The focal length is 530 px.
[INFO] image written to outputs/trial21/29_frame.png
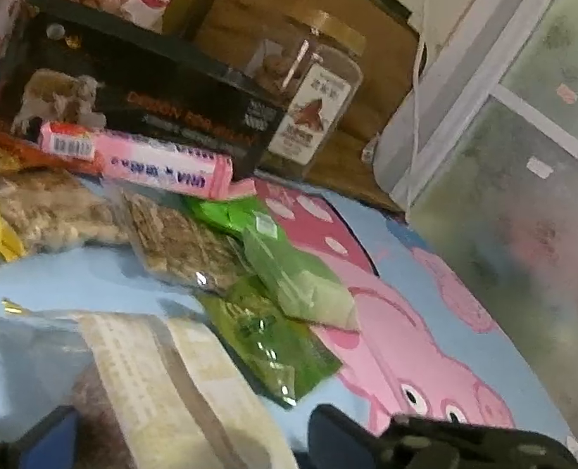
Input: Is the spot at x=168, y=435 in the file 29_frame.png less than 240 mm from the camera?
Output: yep
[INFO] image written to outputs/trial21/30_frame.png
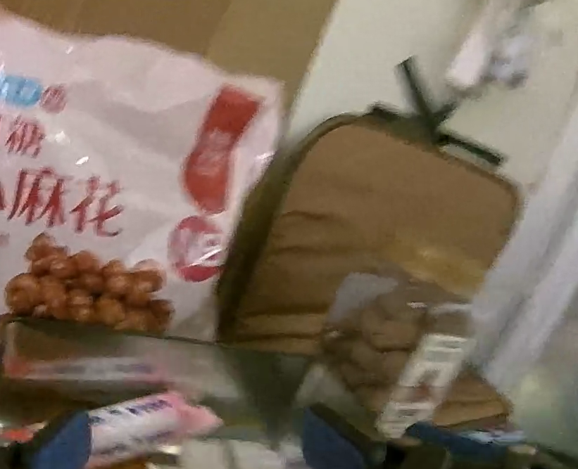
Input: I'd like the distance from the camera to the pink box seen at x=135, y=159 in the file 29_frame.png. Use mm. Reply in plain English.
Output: Around 296 mm.
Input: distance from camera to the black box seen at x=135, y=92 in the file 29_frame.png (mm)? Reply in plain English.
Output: It's roughly 318 mm from the lens.
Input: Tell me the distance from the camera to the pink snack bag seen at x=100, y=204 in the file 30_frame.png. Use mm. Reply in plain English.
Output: I'd say 282 mm.
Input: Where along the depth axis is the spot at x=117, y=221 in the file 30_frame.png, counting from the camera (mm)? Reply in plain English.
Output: 290 mm, roughly.
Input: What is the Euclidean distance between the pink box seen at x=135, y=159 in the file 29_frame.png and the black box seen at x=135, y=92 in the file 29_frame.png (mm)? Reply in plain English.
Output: Best guess: 53 mm.
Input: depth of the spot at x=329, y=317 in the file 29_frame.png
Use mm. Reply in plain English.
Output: The spot at x=329, y=317 in the file 29_frame.png sits about 306 mm away.
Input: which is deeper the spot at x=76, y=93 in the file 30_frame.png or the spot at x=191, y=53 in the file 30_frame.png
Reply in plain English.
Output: Farther: the spot at x=191, y=53 in the file 30_frame.png
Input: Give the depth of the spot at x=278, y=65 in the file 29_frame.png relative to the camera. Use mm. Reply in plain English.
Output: Estimated at 502 mm.
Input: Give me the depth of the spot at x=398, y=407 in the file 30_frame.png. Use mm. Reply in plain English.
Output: Its depth is about 364 mm.
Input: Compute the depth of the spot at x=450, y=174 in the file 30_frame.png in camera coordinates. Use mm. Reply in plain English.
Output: 513 mm from the camera.
